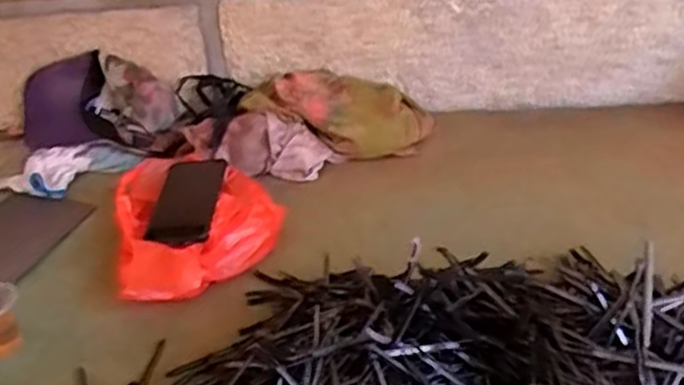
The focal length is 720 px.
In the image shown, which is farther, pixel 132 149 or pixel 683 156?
pixel 132 149

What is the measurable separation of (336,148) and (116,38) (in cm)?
42.7

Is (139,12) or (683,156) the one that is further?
(139,12)

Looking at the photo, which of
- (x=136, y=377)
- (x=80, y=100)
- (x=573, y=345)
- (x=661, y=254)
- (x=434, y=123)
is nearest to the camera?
(x=573, y=345)

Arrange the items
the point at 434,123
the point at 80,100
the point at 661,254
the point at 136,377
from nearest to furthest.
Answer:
the point at 136,377 → the point at 661,254 → the point at 434,123 → the point at 80,100

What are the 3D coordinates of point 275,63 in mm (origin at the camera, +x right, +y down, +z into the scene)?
(-106, -206, 1143)

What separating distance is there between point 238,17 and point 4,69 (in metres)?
0.393

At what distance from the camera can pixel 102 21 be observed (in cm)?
113.3

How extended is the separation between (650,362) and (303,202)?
557mm

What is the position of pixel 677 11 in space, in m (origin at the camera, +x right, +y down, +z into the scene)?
(0.483, -0.260, 1.028)

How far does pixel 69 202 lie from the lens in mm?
993

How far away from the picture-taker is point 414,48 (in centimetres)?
110.5

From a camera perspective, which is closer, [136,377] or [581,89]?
[136,377]

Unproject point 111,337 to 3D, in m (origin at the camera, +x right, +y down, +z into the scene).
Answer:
(-0.240, 0.151, 0.743)

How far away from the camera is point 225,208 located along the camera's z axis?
0.866m

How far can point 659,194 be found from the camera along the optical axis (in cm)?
87.4

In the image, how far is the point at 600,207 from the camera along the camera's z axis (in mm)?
868

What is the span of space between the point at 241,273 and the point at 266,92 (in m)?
0.370

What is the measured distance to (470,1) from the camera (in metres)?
1.062

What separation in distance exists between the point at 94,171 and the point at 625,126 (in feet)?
2.549

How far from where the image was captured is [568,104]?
112.8 centimetres

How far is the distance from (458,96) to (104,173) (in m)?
0.553

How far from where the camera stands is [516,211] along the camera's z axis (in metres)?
0.883
